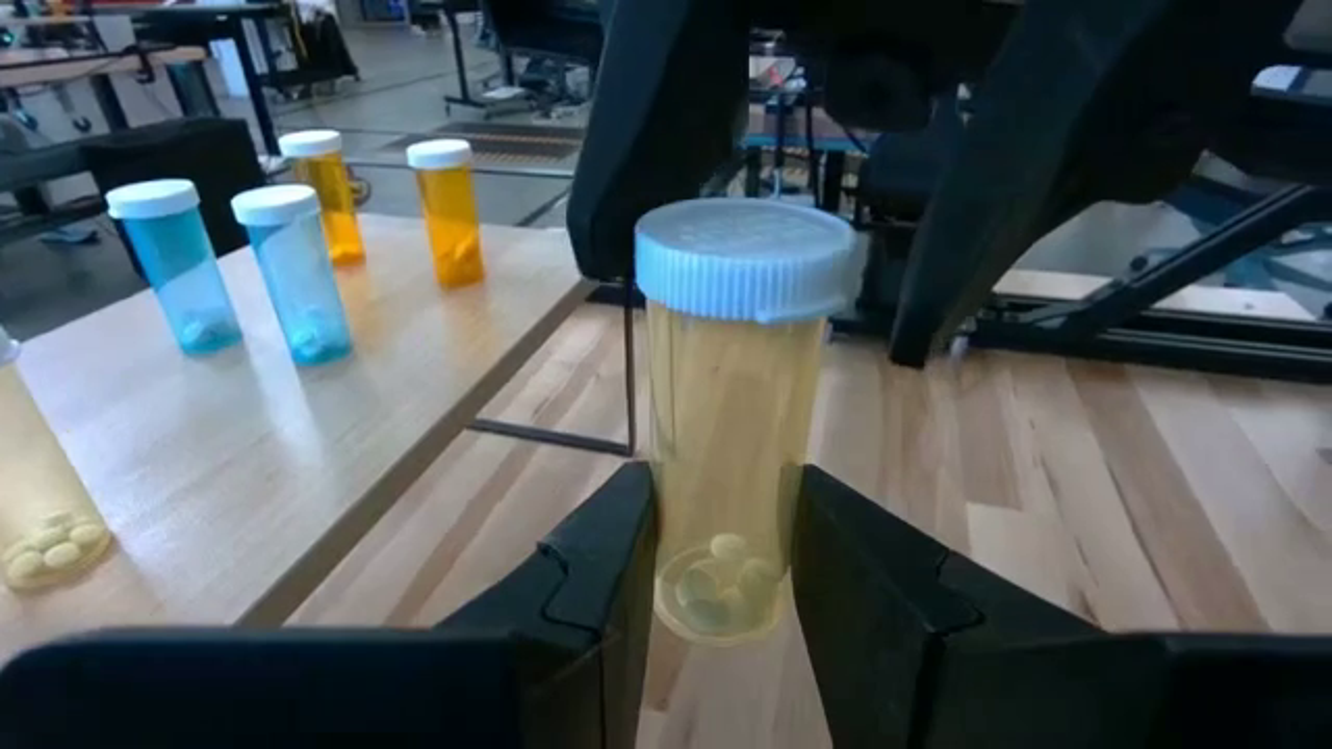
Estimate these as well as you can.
Operator: how long is the small bottle located at 275,209 actually, not in the image
[cm] Reply in plain English.
Robot: It's about 6.5cm long.
Operator: check: width of the small bottle located at 275,209 < 1cm?
Robot: no
Operator: In terms of distance to the camera, which is greater: the small bottle located at 275,209 or the white cap located at 741,259? Reply in plain English.
Robot: It's the small bottle.
Operator: what is distance of the yellow bottle located at 313,146 to the camera
[cm] Reply in plain English.
Robot: 31.1cm.
Operator: How far are the yellow bottle located at 313,146 and the small bottle located at 275,209 from each other? [cm] Reply in plain English.
Robot: Roughly 10.3cm in a straight line.
